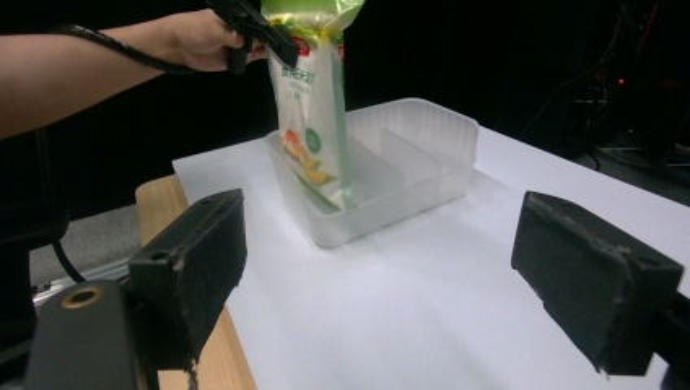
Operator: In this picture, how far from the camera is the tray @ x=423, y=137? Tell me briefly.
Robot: Approximately 50.6 cm.
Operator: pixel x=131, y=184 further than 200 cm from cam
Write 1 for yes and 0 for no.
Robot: 0
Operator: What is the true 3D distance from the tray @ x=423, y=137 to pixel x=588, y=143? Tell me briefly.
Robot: Approximately 168.7 cm.
